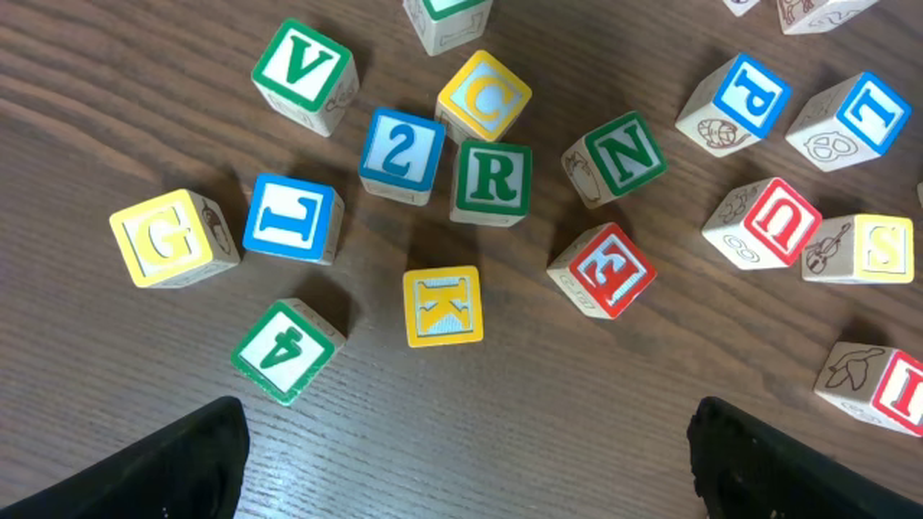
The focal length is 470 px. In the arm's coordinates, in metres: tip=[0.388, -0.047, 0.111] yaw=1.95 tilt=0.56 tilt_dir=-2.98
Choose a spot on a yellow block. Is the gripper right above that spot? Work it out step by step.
Yellow block: pixel (443, 317)
Going straight down, the gripper lands at: (425, 357)
Error right in the picture ≈ 0.005 m
Error up in the picture ≈ 0.018 m
Picture right, in the arm's axes = (cos(yaw), sin(yaw)) = (cos(1.95), sin(1.95)) = (-0.370, 0.929)
Picture up, in the arm's axes = (-sin(yaw), cos(yaw)) = (-0.929, -0.370)
Move = error right * picture right + error up * picture up = 0.005 * (-0.370, 0.929) + 0.018 * (-0.929, -0.370) = (-0.019, -0.002) m
New position = tip + move = (0.388, -0.047) + (-0.019, -0.002) = (0.369, -0.049) m
Length of the move = sqrt((-0.019)^2 + (-0.002)^2) = 0.019 m
Lined up (within 0.02 m)? 0.019 < 0.02, so yes
